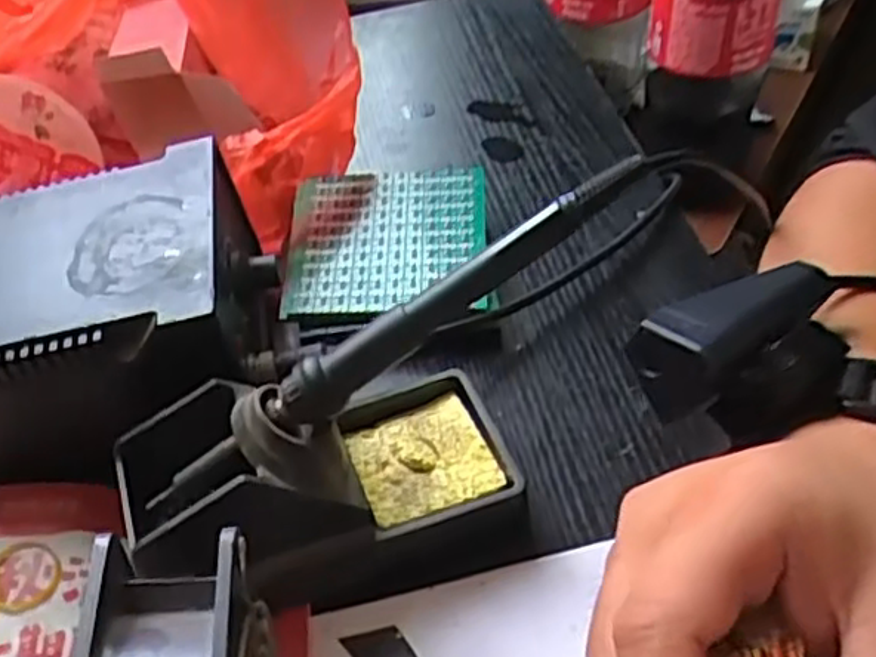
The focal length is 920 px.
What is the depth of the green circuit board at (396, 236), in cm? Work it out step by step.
Opposite edges: (288, 244), (487, 244)
Physical size ≈ 10.2 cm
Size in the image = 487 − 288 = 199 px
Depth = focal length × physical size / size in the image = 920 × 10.2 / 199 = 47.2 cm
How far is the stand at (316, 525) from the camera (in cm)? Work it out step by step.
Opposite edges: (120, 500), (524, 481)
Physical size ≈ 15.8 cm
Size in the image = √((524 − 120)² + (500 − 481)²) = 404 px
Depth = focal length × physical size / size in the image = 920 × 15.8 / 404 = 36.0 cm
